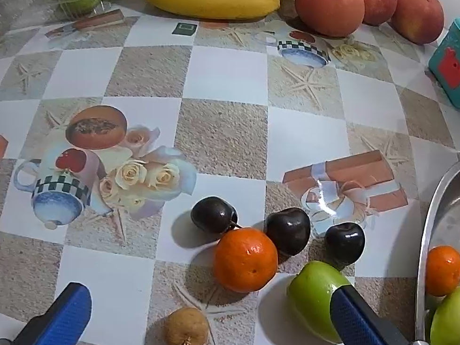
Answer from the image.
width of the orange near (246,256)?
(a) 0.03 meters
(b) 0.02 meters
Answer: a
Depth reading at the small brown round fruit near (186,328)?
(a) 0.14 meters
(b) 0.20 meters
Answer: a
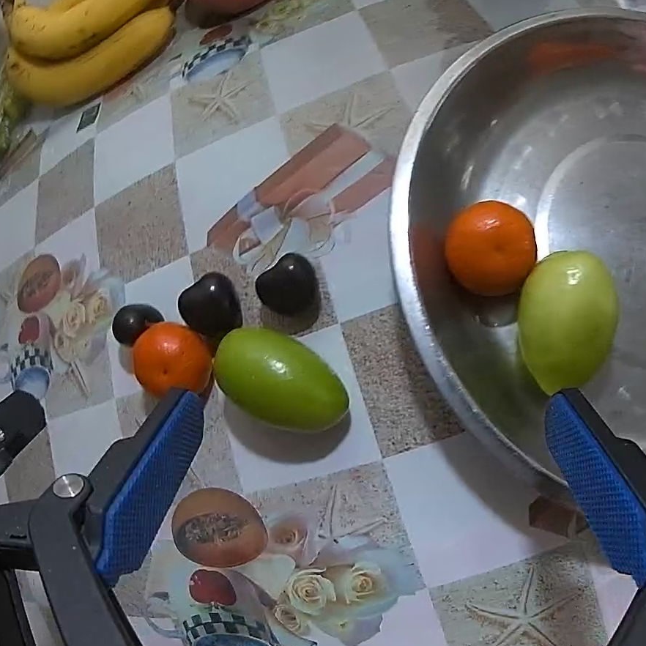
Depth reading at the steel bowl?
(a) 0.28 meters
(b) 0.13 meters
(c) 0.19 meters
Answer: c
